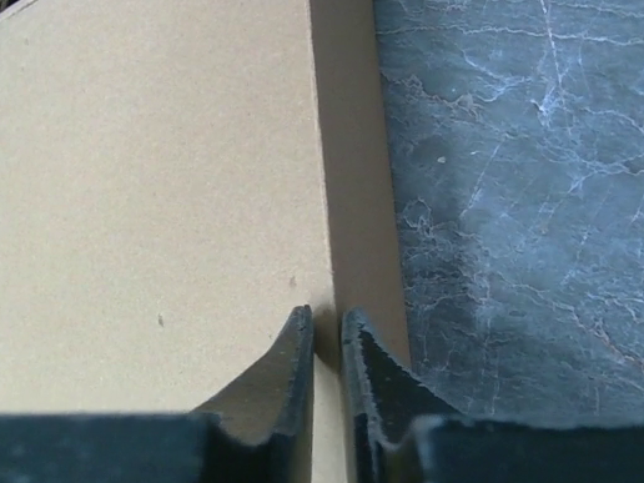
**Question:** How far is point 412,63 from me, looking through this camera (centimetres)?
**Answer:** That's 21.1 cm.

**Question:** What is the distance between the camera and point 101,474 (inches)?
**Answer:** 1.2 in, roughly.

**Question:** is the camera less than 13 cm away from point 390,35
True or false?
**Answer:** False.

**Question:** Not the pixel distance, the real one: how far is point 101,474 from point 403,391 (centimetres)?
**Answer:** Just about 6.2 cm.

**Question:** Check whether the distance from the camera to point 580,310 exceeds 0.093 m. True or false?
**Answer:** True.

